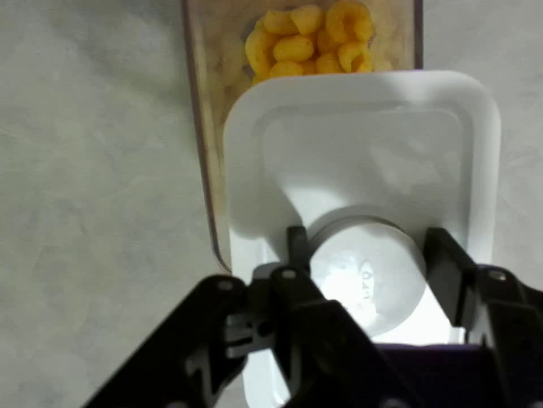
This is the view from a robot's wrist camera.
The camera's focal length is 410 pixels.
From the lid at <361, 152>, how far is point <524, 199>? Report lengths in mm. 241 mm
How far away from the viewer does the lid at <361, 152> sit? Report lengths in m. 0.164 m
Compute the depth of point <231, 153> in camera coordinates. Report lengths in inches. 6.4 in
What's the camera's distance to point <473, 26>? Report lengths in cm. 30.4 cm
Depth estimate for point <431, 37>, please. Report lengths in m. 0.310 m
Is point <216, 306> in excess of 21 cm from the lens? no
